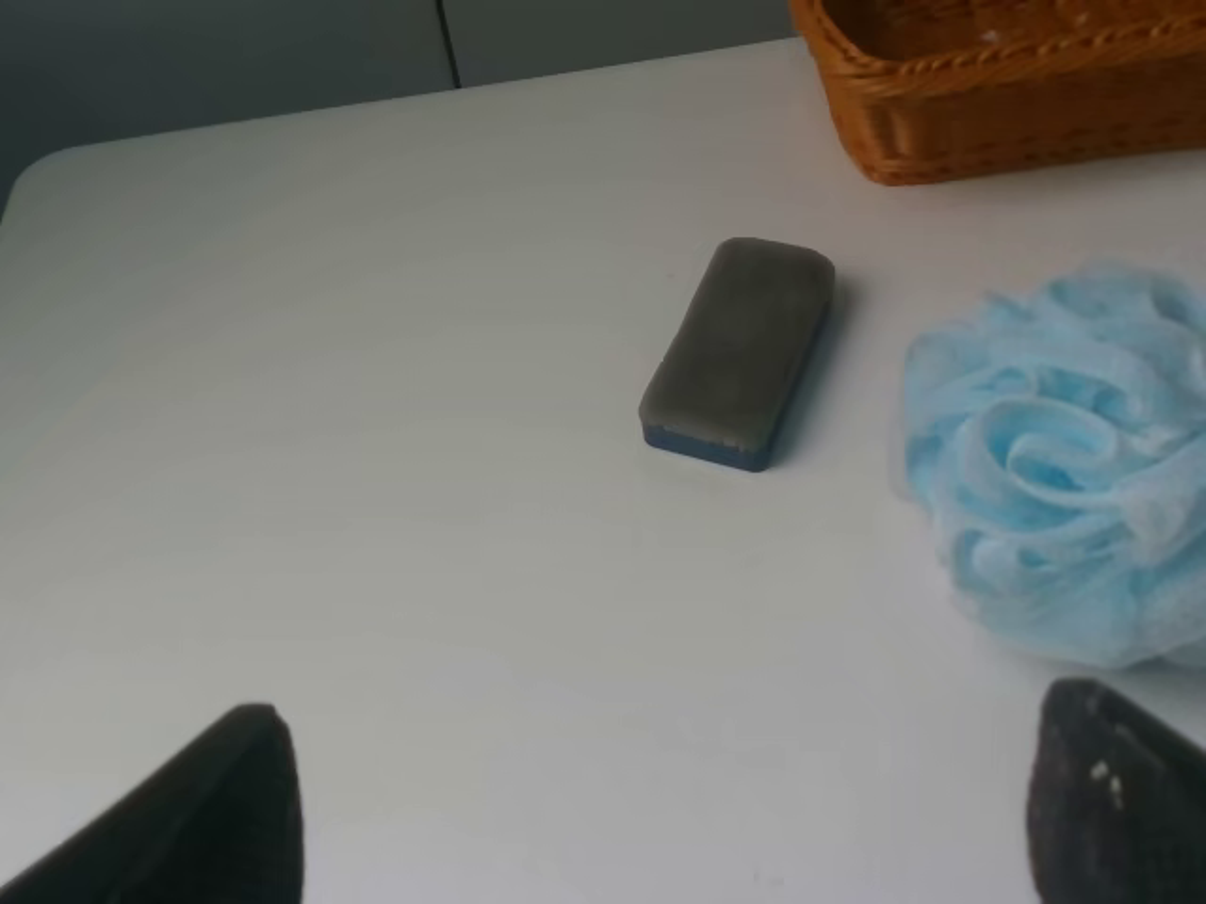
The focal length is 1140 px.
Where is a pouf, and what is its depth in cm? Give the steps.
Position in the image: (1058, 473)
Endpoints: (1054, 279), (1054, 656)
Apparent size = 656 - 279 = 377 px
Real size ≈ 12.2 cm
Depth = focal length * real size / apparent size = 1140 * 12.2 / 377 = 36.9 cm
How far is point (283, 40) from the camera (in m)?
0.72
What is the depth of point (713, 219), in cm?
57.7
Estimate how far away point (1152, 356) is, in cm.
33.9
